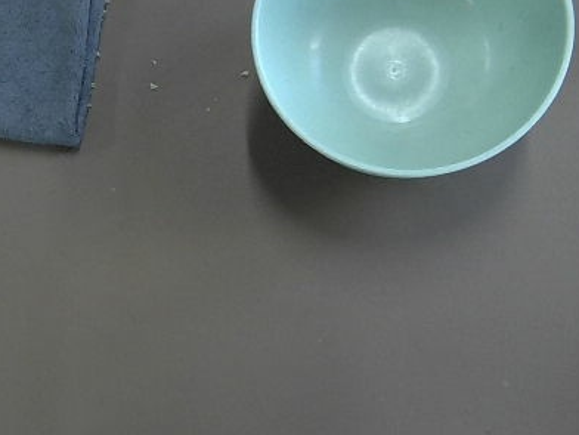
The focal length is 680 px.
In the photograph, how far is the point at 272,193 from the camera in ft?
1.146

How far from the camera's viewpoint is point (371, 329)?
336 mm

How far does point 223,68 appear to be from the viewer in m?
0.361

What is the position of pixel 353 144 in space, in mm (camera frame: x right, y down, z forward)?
(29, -34, 318)

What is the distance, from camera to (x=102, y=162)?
0.357 metres

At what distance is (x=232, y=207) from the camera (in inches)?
13.74

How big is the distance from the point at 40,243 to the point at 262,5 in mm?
167

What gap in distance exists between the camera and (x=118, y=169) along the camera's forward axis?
355mm

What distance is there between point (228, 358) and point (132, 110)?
0.460ft

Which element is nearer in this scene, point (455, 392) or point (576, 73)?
point (455, 392)

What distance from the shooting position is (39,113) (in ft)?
1.149

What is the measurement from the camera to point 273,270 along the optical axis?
0.343 metres

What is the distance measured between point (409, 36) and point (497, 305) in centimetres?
13.9

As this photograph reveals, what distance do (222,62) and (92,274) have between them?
131 millimetres

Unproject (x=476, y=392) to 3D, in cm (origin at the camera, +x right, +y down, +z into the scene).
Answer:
(8.7, 8.2, 33.0)

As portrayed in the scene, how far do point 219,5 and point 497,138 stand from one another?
165 mm

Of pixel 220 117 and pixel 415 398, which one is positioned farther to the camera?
pixel 220 117

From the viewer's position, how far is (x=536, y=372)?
33.0cm

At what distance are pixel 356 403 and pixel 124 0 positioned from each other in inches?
9.63

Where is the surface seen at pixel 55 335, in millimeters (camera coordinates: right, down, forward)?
(-121, 61, 343)
